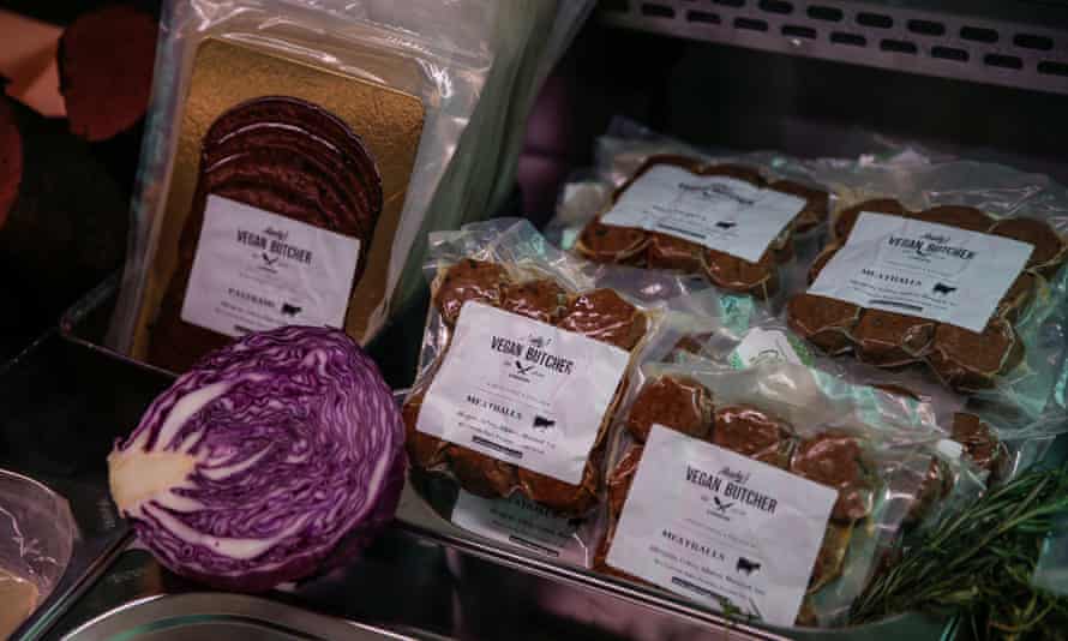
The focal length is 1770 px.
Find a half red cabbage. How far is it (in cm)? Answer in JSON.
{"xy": [264, 461], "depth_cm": 82.0}
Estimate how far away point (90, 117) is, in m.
1.059
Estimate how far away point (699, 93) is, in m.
1.113
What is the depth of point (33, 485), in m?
0.903
